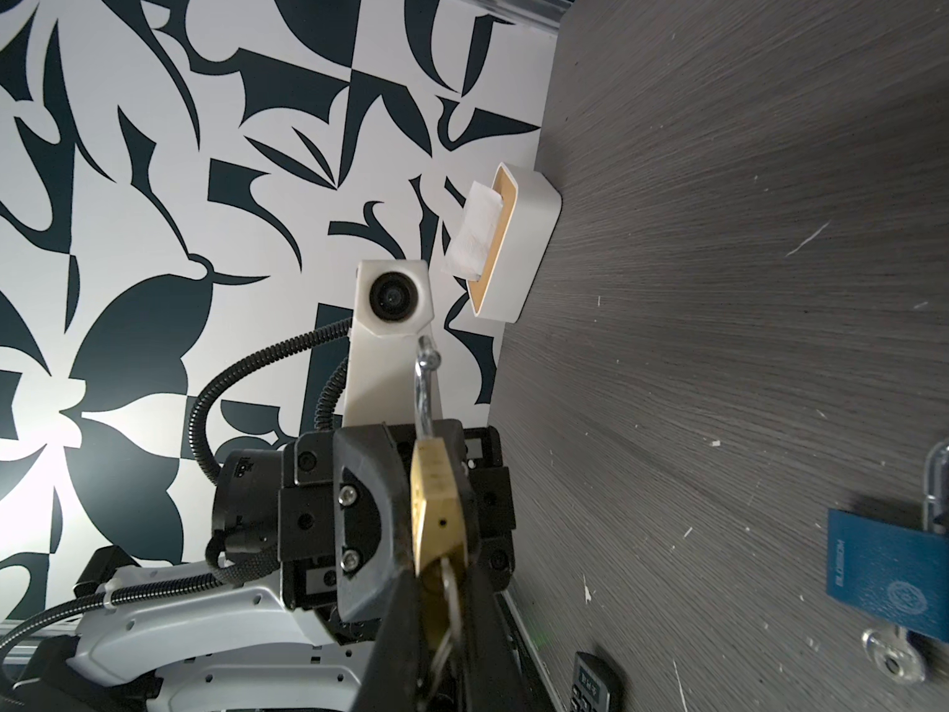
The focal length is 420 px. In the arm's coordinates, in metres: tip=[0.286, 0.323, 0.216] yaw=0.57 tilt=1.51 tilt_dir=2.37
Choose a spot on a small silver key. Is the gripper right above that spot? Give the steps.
Small silver key: pixel (450, 592)
Going straight down, the gripper lands: right of the image
Offset right in the image ~ 0.013 m (measured parallel to the ground, though from here the point appears left of the landing spot)
Offset up in the image ~ -0.005 m
Image right, in the arm's axes = (cos(yaw), sin(yaw)) = (cos(0.57), sin(0.57)) = (0.842, 0.540)
Image up, in the arm's axes = (-sin(yaw), cos(yaw)) = (-0.540, 0.842)
Move = offset right * image right + offset up * image up = 0.013 * (0.842, 0.540) + (-0.005) * (-0.540, 0.842) = (0.014, 0.003) m
New position = tip + move = (0.286, 0.323) + (0.014, 0.003) = (0.300, 0.326) m
Distance to move = sqrt(0.014**2 + 0.003**2) = 0.014 m
Lined up (within 0.02 m)? 0.014 < 0.02, so yes
